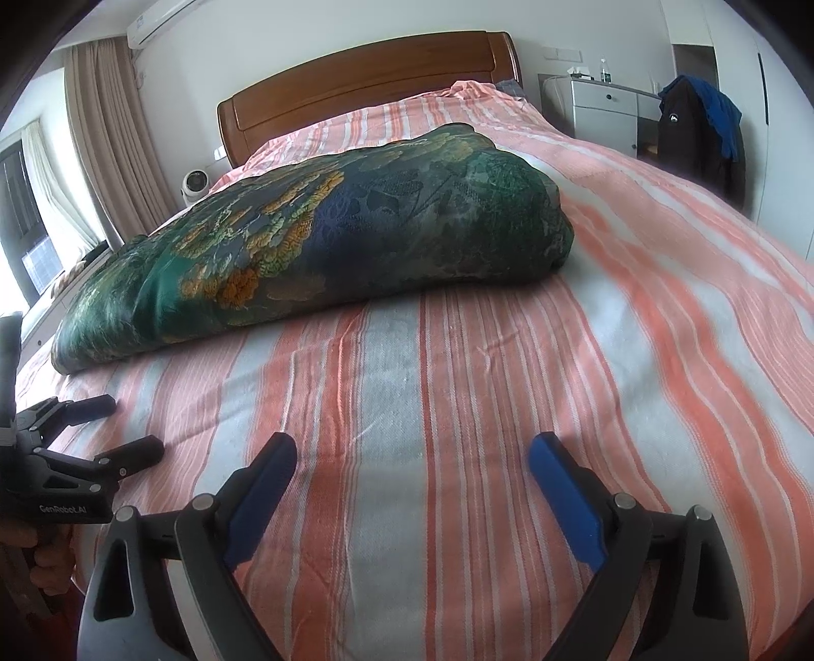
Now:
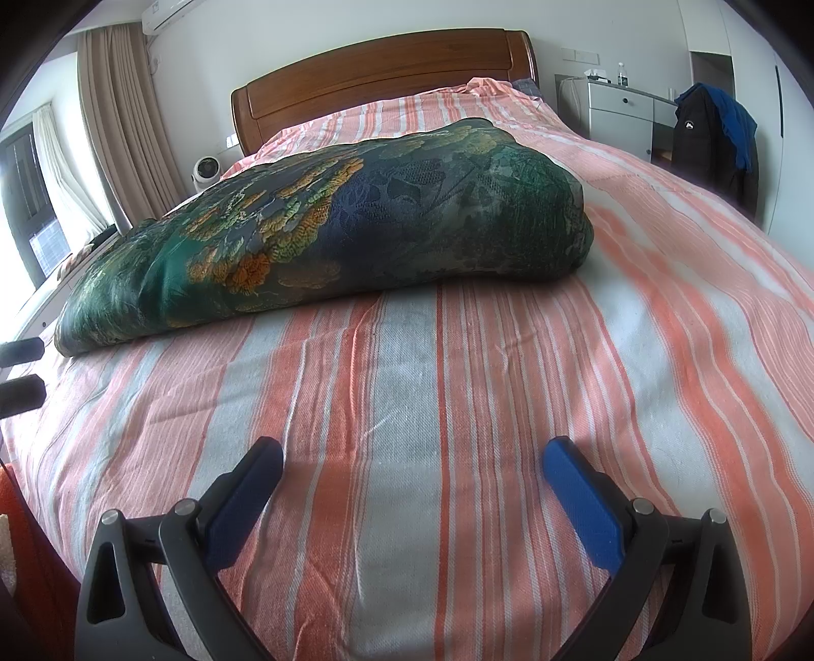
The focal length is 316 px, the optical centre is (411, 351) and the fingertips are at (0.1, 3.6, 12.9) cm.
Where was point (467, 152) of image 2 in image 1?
[443, 161]
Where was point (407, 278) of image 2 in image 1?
[391, 286]
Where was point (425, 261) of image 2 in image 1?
[406, 269]
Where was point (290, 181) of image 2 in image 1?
[274, 196]
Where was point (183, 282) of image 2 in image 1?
[176, 299]
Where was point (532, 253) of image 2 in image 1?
[511, 256]
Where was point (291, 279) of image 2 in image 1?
[279, 293]
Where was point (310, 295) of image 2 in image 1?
[298, 307]
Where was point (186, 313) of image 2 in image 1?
[180, 329]
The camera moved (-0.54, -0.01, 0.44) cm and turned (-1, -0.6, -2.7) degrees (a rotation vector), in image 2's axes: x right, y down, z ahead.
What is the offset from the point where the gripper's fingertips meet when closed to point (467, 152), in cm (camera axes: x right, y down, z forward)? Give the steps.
In image 1: (443, 161)
Lens distortion: too large to triangulate
Depth by eye ≈ 12.6 cm
Right of the camera ≈ 2.7 cm
Down from the camera ≈ -9.4 cm
From the fingertips = (right, down, depth) - fingertips = (2.7, -9.4, 12.6) - (0.1, 3.6, 12.9) = (2.6, -13.0, -0.3) cm
Is that point where the fingertips would close? no
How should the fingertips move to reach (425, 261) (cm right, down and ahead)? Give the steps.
In image 1: (406, 269)
Lens distortion: small
Without the rotation = (406, 269) rotated by (1, 0.6, 2.7) degrees = (413, 263)
Disparity in x = 413 - 425 = -12 px
Pixels from centre = 413 - 411 = 2 px
Depth = (focal length * move right - pixels from centre * move ahead) / disparity = (316 * (-0.54) - 2 * 0.44) / (-12) = (-170.64 - 0.88) / (-12) = -171.52 / (-12) = 14.3 cm
Right of the camera = (x - centre x) * depth / focal length = (425 - 411) * 14.3 / 316 = 0.6 cm
Down from the camera = (y - centre y) * depth / focal length = (261 - 351) * 14.3 / 316 = -4.1 cm
From the fingertips = (right, down, depth) - fingertips = (0.6, -4.1, 14.3) - (0.1, 3.6, 12.9) = (0.5, -7.7, 1.4) cm
Is that point where the fingertips would close? no
